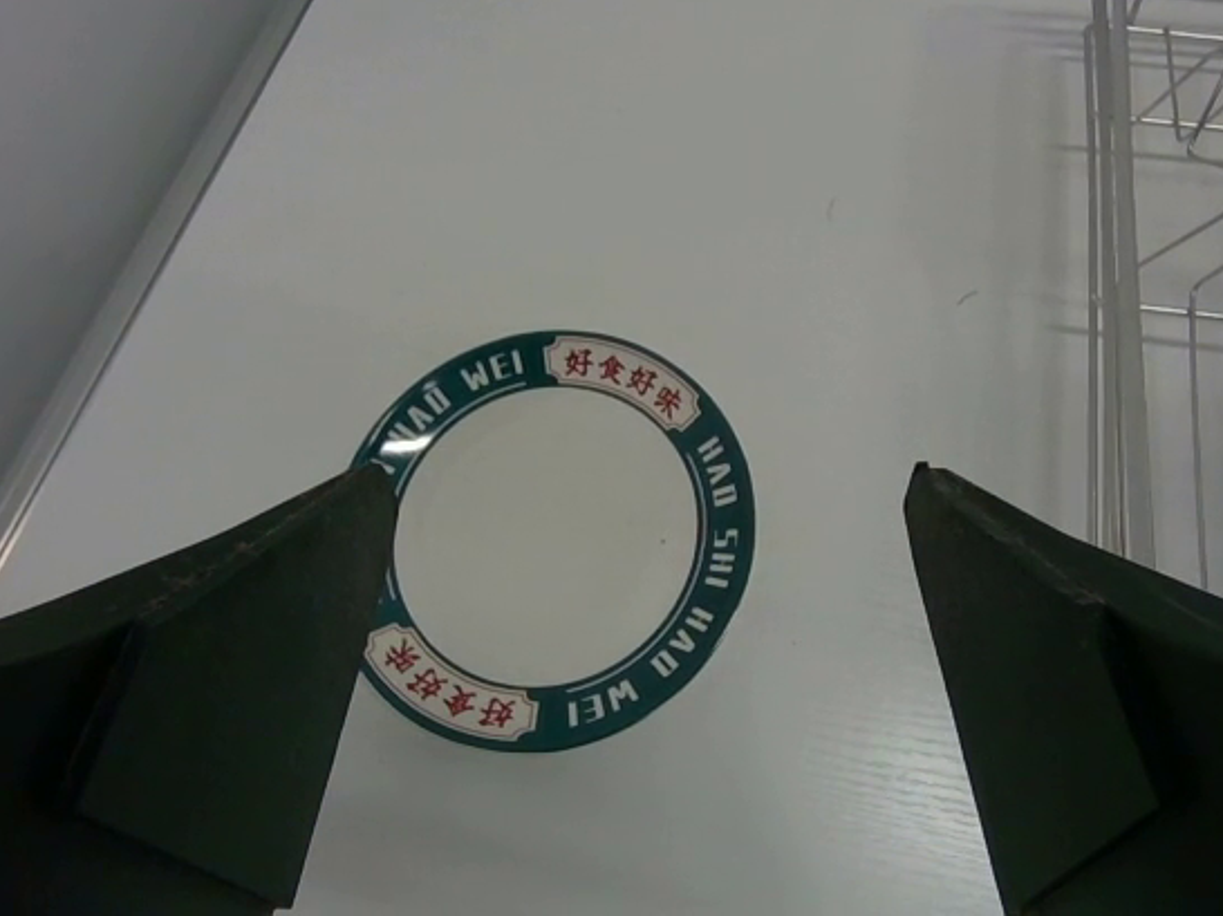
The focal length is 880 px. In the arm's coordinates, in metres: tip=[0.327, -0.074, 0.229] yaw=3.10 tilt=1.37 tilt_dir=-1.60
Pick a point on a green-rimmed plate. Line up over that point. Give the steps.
Green-rimmed plate: at (545, 538)
Where the gripper would land: (687, 698)
Error right in the picture ≈ -0.060 m
Error up in the picture ≈ 0.065 m
Picture right, in the arm's axes = (cos(yaw), sin(yaw)) = (cos(3.10), sin(3.10)) = (-0.999, 0.042)
Picture up, in the arm's axes = (-sin(yaw), cos(yaw)) = (-0.042, -0.999)
Move = error right · picture right + error up · picture up = -0.060 · (-0.999, 0.042) + 0.065 · (-0.042, -0.999) = (0.057, -0.067) m
New position = tip + move = (0.327, -0.074) + (0.057, -0.067) = (0.384, -0.141) m
Distance to move = √(0.057² + (-0.067)²) = 0.088 m
Lined up to begin with (within 0.02 m)? 0.088 ≥ 0.02, so no
